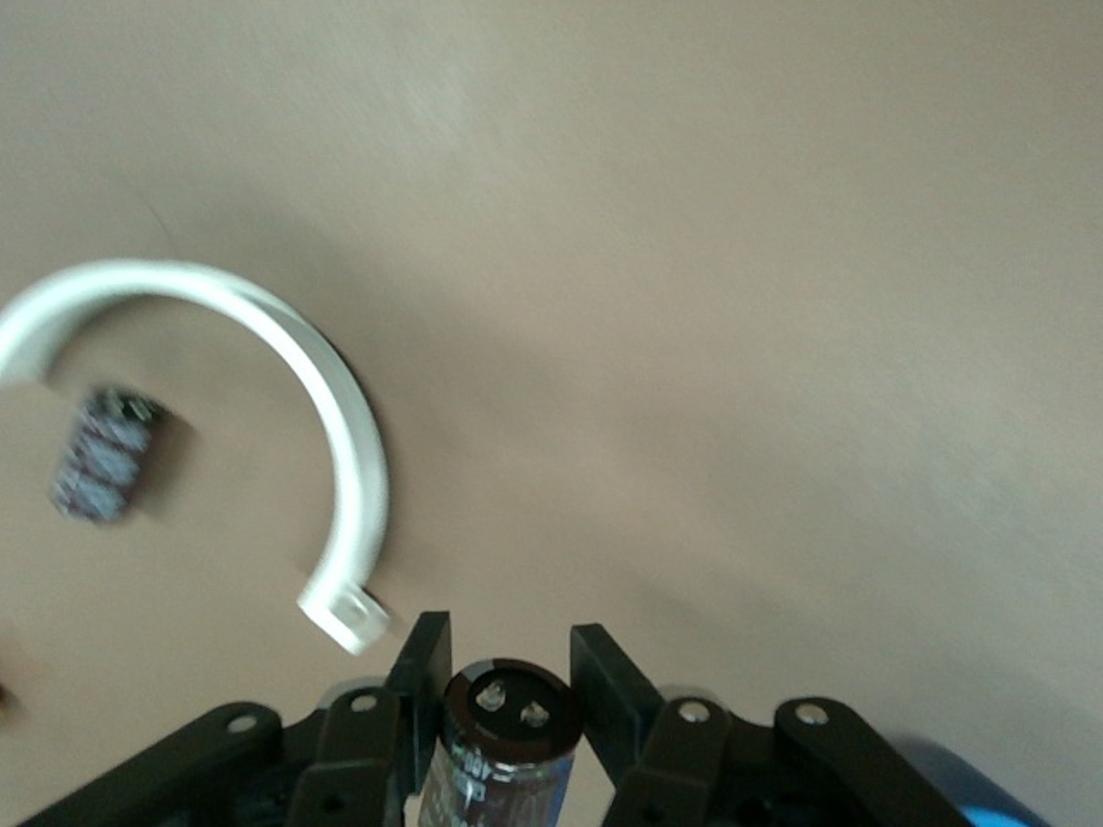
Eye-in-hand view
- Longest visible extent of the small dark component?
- 2 inches
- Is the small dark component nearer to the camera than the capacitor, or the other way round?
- The capacitor
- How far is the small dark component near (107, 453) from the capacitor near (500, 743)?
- 8 inches
